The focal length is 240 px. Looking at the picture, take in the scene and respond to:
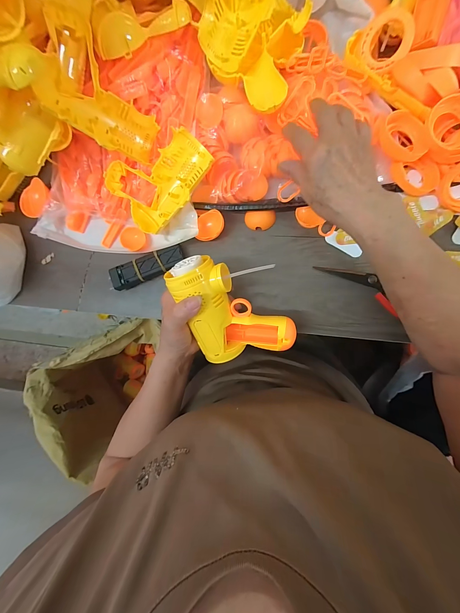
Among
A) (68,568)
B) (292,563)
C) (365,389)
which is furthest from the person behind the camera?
(365,389)

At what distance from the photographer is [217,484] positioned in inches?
7.37

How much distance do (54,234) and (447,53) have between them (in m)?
0.535

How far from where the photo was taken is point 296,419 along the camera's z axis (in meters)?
0.224

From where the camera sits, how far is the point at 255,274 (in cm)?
33.8

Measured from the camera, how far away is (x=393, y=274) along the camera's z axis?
233 millimetres

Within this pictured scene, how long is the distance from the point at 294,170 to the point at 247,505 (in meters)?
0.311

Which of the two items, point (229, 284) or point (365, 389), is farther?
point (365, 389)

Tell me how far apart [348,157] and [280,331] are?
185 millimetres

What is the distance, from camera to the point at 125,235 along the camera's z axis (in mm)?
351

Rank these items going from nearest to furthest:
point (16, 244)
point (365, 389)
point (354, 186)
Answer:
point (354, 186) → point (16, 244) → point (365, 389)

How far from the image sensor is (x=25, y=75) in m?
0.210

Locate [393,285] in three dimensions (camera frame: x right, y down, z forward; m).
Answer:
(0.163, -0.022, 0.239)

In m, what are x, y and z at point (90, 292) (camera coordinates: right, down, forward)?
(-0.219, -0.022, 0.377)

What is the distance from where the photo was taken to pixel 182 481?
0.195 metres

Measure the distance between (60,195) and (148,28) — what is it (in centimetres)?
23.9

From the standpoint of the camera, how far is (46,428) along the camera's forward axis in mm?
562

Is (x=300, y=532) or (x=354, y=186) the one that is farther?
(x=354, y=186)

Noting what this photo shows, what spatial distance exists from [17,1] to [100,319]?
41.51 inches

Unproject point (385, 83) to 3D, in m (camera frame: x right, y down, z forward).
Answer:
(0.178, -0.255, 0.273)

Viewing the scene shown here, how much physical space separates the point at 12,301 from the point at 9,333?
3.581 ft

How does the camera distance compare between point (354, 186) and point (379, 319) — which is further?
point (379, 319)

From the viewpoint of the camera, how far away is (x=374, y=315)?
1.018ft
